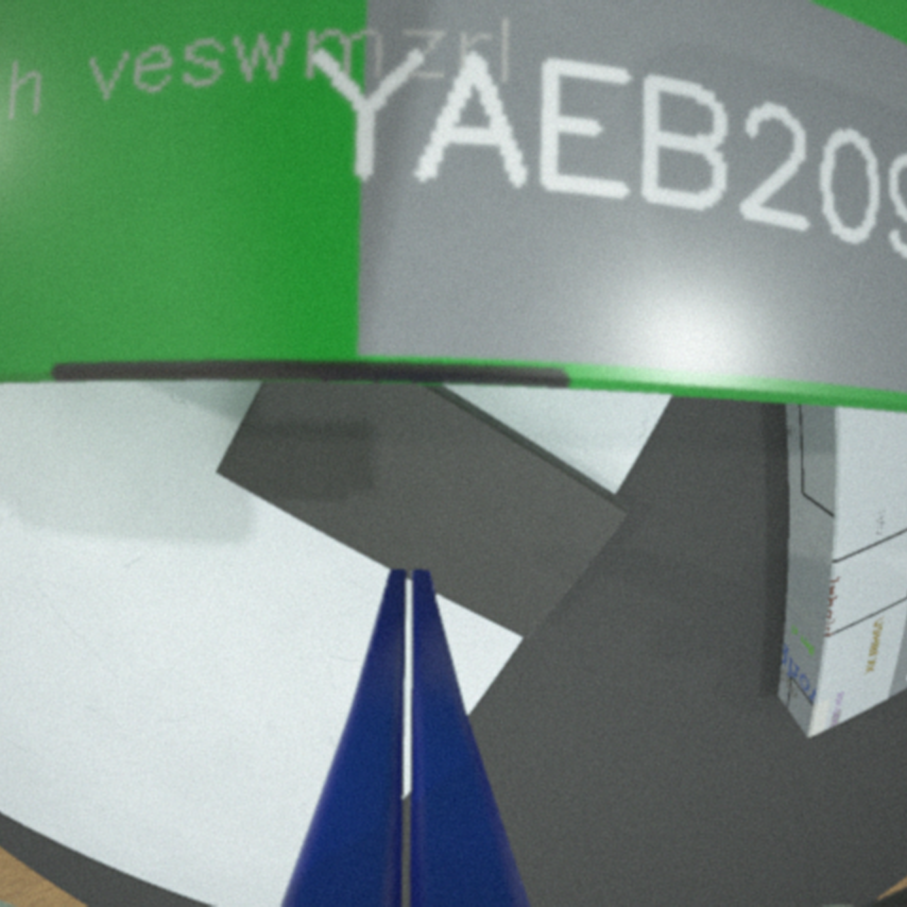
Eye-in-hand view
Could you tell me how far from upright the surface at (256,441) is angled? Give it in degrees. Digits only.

90

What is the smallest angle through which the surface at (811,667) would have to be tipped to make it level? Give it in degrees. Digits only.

88

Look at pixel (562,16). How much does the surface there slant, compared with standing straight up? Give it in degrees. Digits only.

90

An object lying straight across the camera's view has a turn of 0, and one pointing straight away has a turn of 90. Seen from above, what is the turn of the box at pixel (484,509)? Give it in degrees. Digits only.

33

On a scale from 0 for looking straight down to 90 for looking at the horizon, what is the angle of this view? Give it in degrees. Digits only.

19

